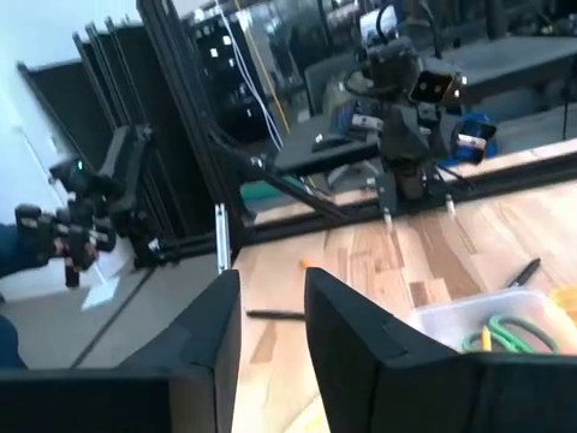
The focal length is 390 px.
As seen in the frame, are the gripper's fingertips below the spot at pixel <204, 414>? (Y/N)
N.

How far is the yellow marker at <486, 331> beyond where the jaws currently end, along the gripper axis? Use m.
0.233 m.

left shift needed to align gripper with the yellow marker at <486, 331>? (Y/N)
N.

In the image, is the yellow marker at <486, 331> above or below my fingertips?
Below.

